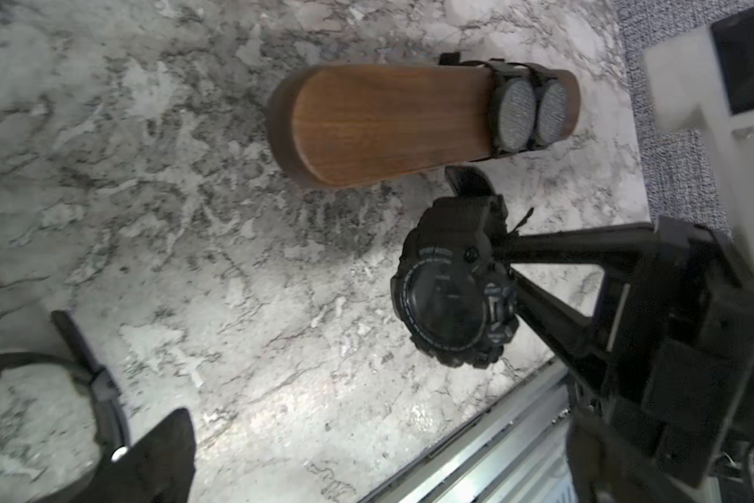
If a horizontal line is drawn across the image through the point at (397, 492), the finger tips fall above it.
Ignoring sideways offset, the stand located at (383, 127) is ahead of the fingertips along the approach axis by 4.0 inches.
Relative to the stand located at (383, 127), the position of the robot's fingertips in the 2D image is lower.
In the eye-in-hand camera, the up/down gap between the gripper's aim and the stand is 1.7 inches up.
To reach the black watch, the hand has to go right.
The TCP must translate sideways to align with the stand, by 0.2 inches right.
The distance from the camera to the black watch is 5.9 inches.
